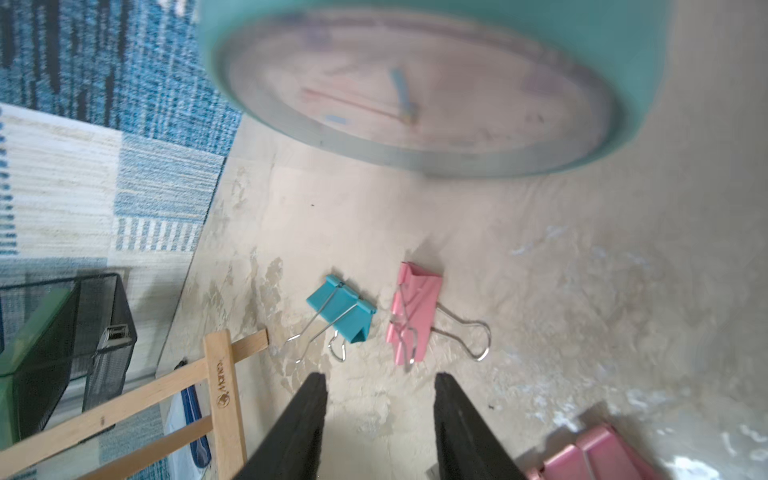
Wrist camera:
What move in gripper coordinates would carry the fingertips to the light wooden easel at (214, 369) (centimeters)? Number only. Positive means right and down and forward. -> (-15.0, 12.0, 10.5)
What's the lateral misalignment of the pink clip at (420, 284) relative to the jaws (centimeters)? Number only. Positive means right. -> 2.2
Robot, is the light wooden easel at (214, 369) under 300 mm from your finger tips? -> Yes.
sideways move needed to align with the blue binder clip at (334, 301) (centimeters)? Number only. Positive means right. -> -3.5
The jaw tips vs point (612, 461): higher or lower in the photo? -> Higher.
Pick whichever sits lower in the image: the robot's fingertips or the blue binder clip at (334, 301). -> The robot's fingertips.
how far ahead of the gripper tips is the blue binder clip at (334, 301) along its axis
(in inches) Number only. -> 3.9
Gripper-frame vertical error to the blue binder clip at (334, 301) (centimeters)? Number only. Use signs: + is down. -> 4.2
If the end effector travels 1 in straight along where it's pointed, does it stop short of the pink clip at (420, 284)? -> Yes.
